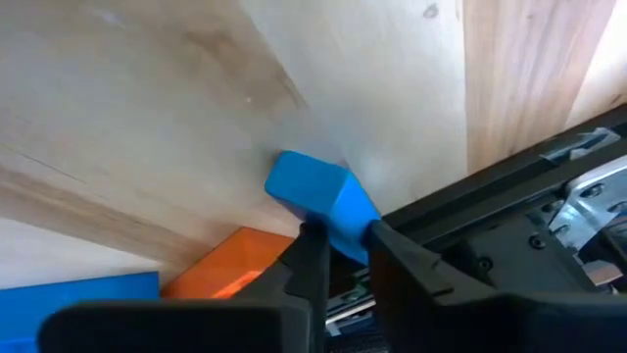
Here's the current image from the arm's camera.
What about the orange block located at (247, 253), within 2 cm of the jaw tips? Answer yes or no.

no

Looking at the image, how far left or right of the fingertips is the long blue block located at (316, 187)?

0.01 m to the left

